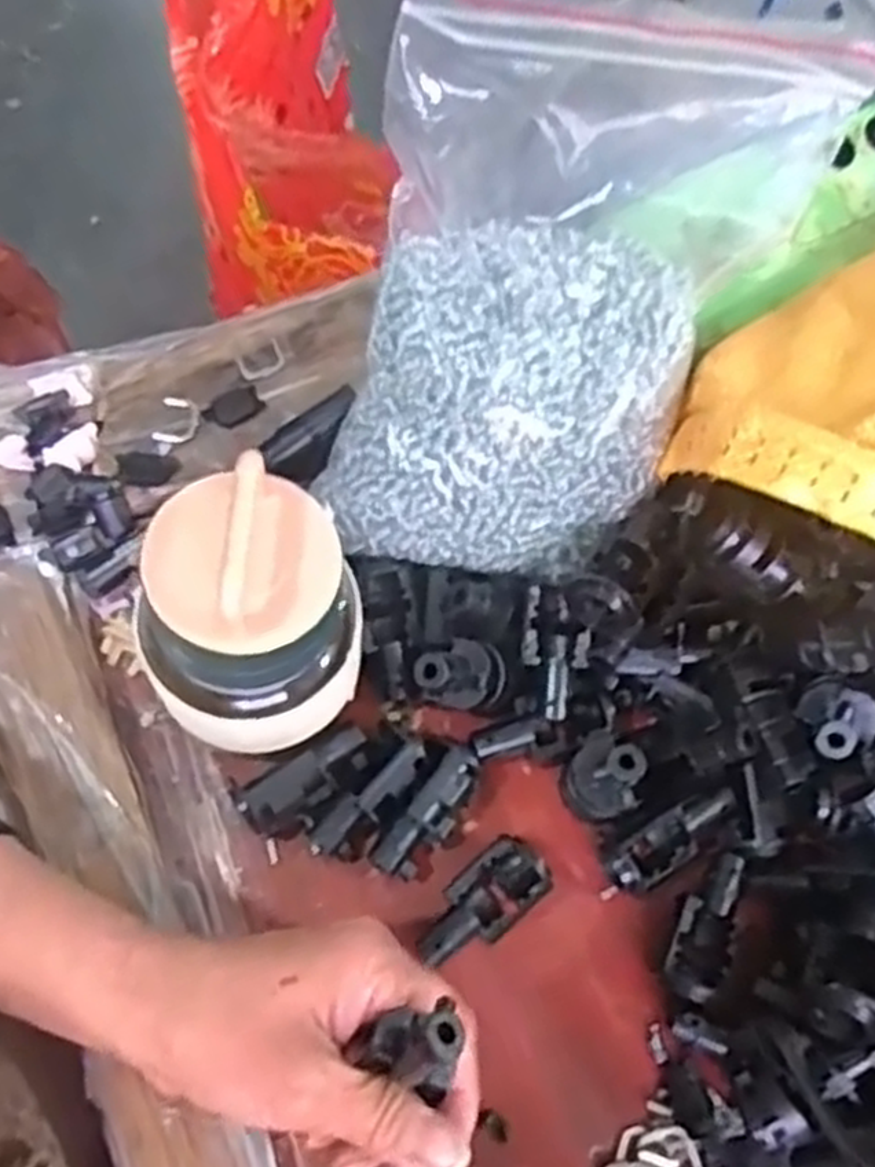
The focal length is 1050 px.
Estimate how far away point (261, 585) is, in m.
0.318
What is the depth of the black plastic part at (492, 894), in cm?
38.0
